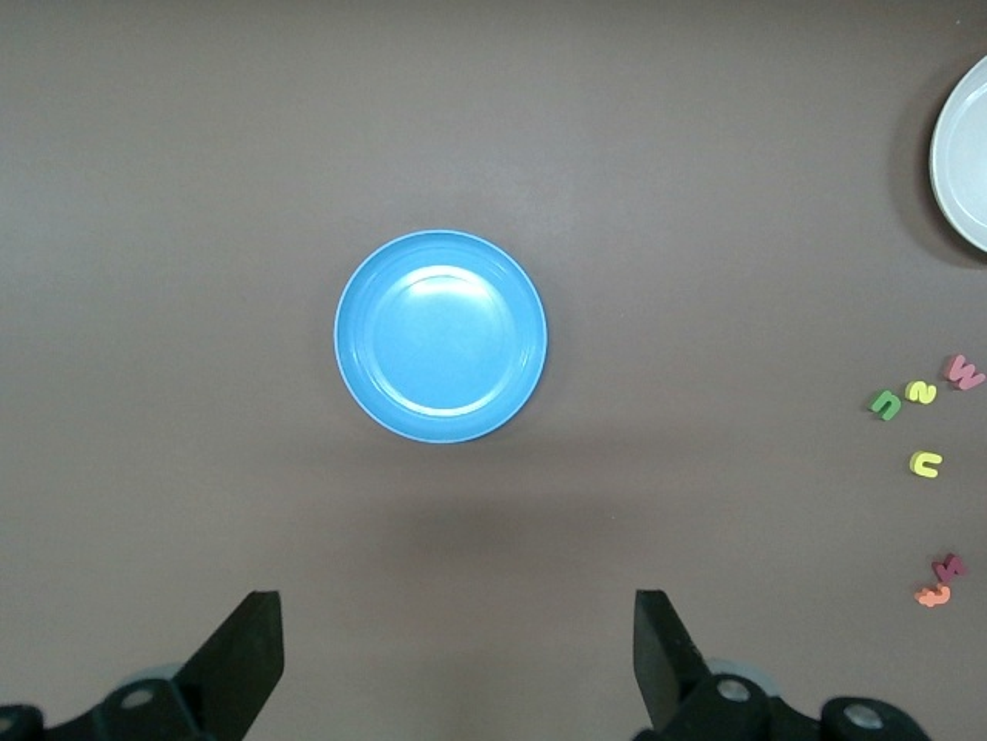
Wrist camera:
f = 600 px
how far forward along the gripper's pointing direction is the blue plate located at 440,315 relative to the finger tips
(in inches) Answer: 16.2
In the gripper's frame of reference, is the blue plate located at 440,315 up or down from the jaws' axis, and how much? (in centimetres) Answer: 8.5 up
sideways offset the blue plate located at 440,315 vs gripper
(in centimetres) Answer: 4.5 left
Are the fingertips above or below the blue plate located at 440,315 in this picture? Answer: below
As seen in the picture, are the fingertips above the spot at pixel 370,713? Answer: yes
